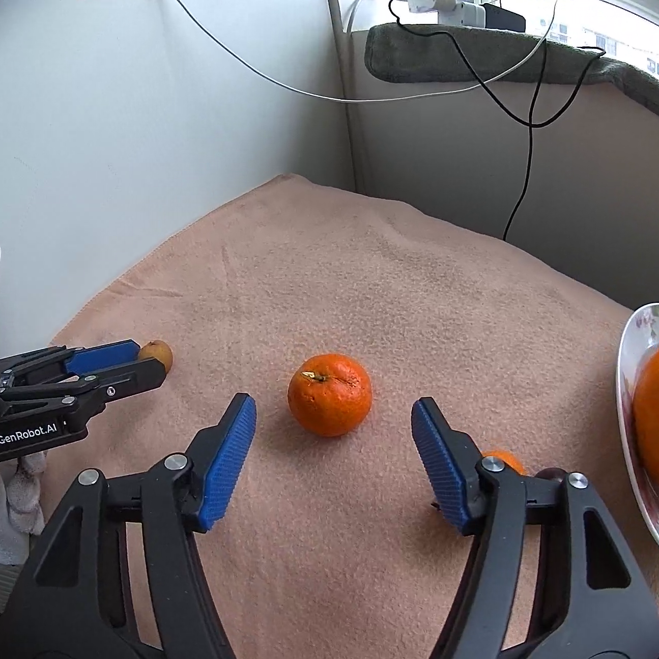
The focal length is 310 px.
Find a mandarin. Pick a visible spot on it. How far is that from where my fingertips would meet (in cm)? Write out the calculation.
Where the fingertips would meet: at (333, 407), depth ≈ 12.9 cm
Mandarin: at (330, 395), depth ≈ 13.8 cm
Ahead = object depth - fingertip depth = 13.8 - 12.9 = 0.9 cm
Right of the fingertips ≈ -0.1 cm
Down from the fingertips ≈ -0.3 cm
Straight-line distance = √(ahead² + right² + down²) = √(0.9² + (-0.1)² + (-0.3)²) = 1.0 cm
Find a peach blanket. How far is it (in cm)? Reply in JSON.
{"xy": [431, 285], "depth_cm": 20.9}
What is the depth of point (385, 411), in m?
0.157
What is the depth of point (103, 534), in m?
0.047
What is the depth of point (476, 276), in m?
0.208
